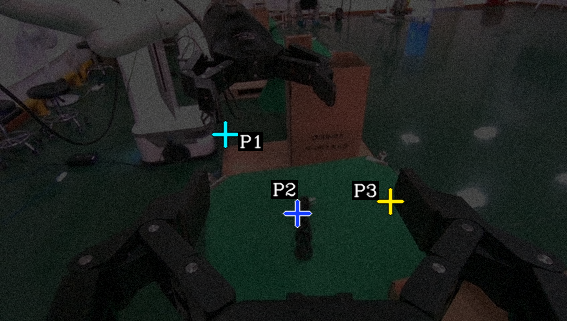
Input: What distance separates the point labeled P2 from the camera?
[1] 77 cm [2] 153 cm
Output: [1] 77 cm
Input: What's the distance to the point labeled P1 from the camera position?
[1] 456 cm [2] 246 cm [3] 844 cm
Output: [2] 246 cm
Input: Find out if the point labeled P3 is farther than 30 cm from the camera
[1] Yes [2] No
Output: [1] Yes
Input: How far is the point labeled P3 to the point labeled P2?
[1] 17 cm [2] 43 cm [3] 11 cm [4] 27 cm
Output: [4] 27 cm
